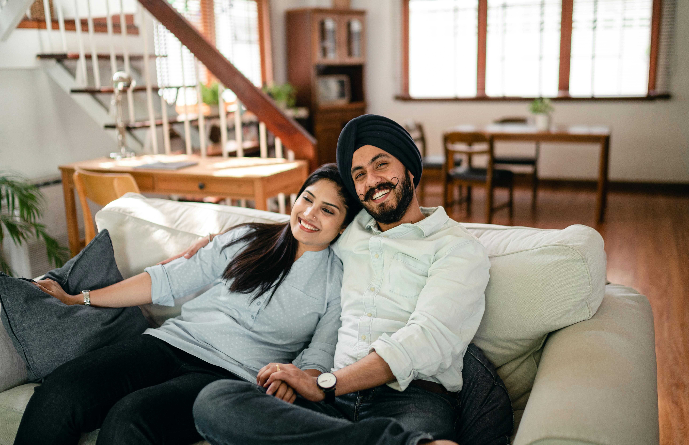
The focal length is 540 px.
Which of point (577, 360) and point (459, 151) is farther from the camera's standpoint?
point (459, 151)

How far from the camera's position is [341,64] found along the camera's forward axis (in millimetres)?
6551

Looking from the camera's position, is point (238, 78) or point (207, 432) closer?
point (207, 432)

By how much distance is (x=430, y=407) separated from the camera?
4.18ft

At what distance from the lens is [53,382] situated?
1.34m

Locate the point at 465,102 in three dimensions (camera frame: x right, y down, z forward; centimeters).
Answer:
(143, -142, 636)

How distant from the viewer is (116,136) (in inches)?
152

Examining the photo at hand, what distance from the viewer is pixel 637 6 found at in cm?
552

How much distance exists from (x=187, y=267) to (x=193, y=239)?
0.22 metres

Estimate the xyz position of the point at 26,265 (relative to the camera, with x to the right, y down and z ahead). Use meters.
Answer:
(-1.92, 0.26, 3.26)

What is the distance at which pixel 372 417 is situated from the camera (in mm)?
1169

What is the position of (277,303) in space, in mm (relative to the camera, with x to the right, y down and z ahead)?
(-196, 236, 1571)

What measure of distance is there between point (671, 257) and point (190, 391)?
3.59 metres

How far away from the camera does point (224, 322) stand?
1.57m

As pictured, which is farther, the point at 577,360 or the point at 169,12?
the point at 169,12

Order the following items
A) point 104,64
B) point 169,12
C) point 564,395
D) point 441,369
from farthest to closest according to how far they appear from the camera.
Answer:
1. point 104,64
2. point 169,12
3. point 441,369
4. point 564,395

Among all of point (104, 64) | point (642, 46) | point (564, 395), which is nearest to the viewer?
point (564, 395)

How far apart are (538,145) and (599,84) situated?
1.09 metres

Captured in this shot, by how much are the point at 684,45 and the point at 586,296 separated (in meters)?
5.22

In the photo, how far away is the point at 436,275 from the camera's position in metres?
1.38

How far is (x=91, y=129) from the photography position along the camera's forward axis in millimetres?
4008

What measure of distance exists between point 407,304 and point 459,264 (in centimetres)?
18

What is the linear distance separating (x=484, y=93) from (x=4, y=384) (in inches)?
228
